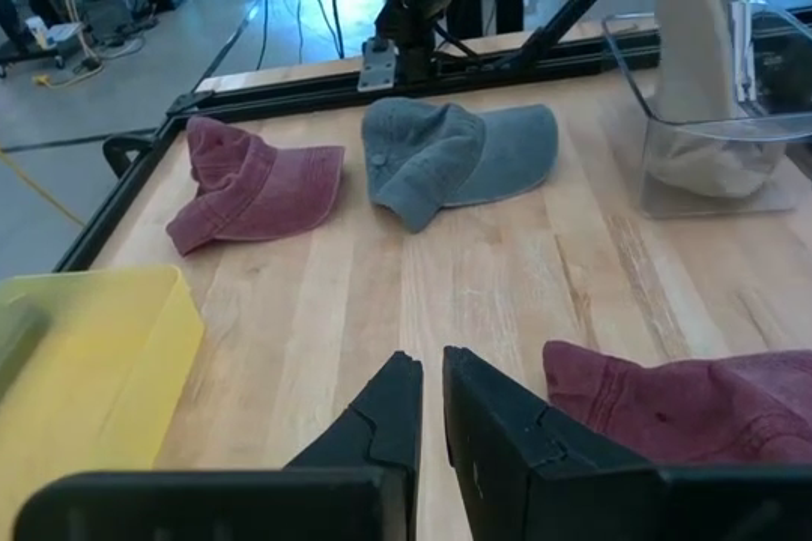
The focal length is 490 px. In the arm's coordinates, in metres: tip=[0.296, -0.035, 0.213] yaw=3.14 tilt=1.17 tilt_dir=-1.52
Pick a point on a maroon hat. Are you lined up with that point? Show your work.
Maroon hat: pixel (749, 408)
Going straight down, the gripper lands: below the image
Error right in the image ≈ 0.160 m
Error up in the image ≈ 0.068 m
Image right, in the arm's axes = (cos(yaw), sin(yaw)) = (cos(3.14), sin(3.14)) = (-1.000, 0.002)
Image up, in the arm's axes = (-sin(yaw), cos(yaw)) = (-0.002, -1.000)
Move = error right × image right + error up × image up = 0.160 × (-1.000, 0.002) + 0.068 × (-0.002, -1.000) = (-0.160, -0.068) m
Target = tip + move = (0.296, -0.035) + (-0.160, -0.068) = (0.136, -0.103) m
Distance to move = √((-0.160)² + (-0.068)²) = 0.174 m
Lined up (within 0.02 m)? 0.174 ≥ 0.02, so no
